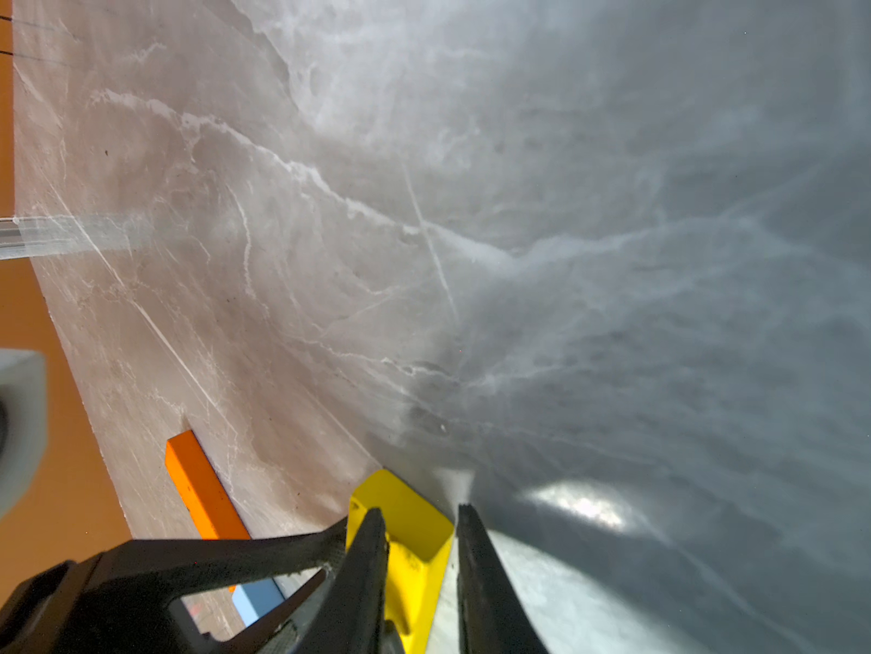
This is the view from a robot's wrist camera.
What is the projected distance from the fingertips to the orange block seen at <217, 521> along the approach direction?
3.0 inches

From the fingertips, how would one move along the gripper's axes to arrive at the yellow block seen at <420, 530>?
0.0 inches left; 0.3 inches down; 0.2 inches forward

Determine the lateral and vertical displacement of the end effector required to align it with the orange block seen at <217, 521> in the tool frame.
4.7 inches left; 4.0 inches down

